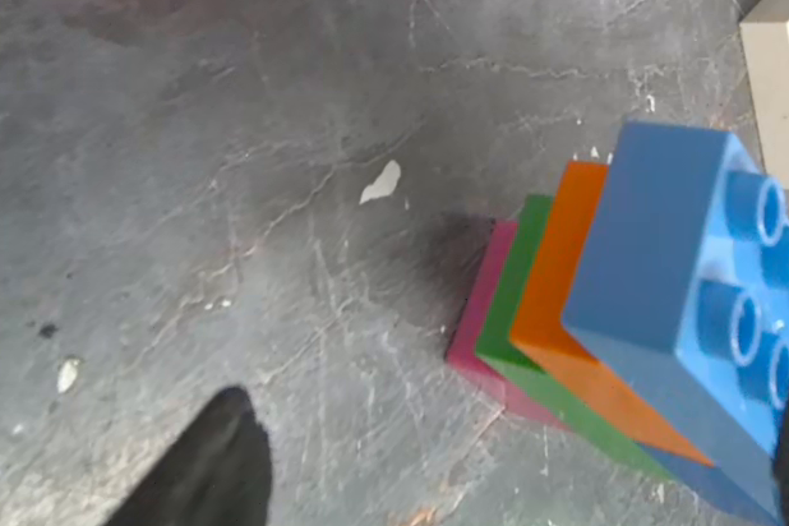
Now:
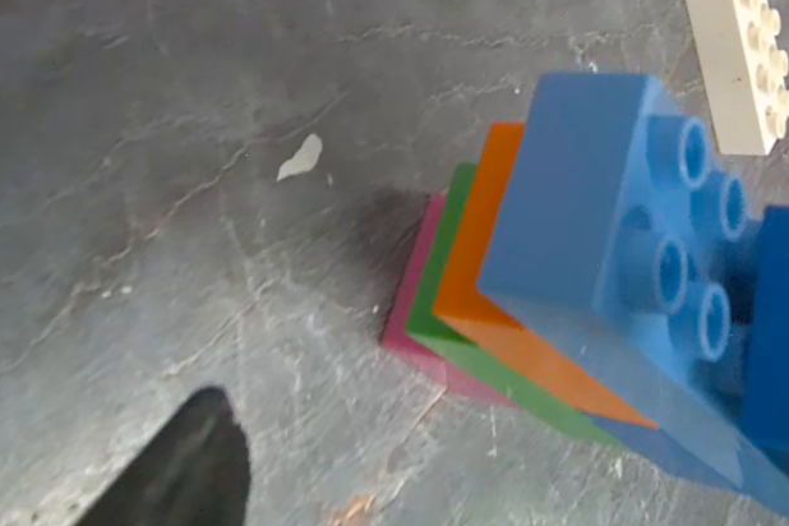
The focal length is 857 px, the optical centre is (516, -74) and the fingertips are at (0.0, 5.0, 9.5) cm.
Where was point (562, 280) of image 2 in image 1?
[645, 324]
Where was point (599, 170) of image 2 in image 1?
[681, 221]
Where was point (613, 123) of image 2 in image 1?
[695, 176]
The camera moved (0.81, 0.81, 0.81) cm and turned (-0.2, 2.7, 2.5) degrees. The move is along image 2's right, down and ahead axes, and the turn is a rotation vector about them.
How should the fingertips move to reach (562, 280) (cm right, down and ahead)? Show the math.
Same point in image 1: (645, 324)
Lens distortion: small
Without the rotation = (645, 324) rotated by (0.2, -2.7, -2.5) degrees = (621, 313)
Shift in x = 621 − 562 = 59 px
Pixels from centre = 621 − 516 = 105 px
Depth = (focal length × move right − pixels from centre × move ahead) ÷ shift = (857 × 0.81 − 105 × 0.81) ÷ 59 = (694.17 − 85.05) ÷ 59 = 609.12 ÷ 59 = 10.3 cm
Right of the camera ≈ 0.6 cm
Down from the camera ≈ 4.0 cm
From the fingertips = (right, down, depth) − fingertips = (0.6, 4.0, 10.3) − (0.0, 5.0, 9.5) = (0.6, -1.0, 0.8) cm
Between the fingers? maybe
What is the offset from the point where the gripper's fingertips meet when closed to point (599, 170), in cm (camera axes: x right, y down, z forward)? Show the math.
Same point in image 1: (681, 221)
Lens distortion: small
Without the rotation = (681, 221) rotated by (0.2, -2.7, -2.5) degrees = (652, 209)
Shift in x = 652 − 599 = 53 px
Pixels from centre = 652 − 516 = 136 px
Depth = (focal length × move right − pixels from centre × move ahead) ÷ shift = (857 × 0.81 − 136 × 0.81) ÷ 53 = (694.17 − 110.16) ÷ 53 = 584.01 ÷ 53 = 11.0 cm
Right of the camera ≈ 1.1 cm
Down from the camera ≈ 2.9 cm
From the fingertips = (right, down, depth) − fingertips = (1.1, 2.9, 11.0) − (0.0, 5.0, 9.5) = (1.1, -2.1, 1.5) cm
Between the fingers? no
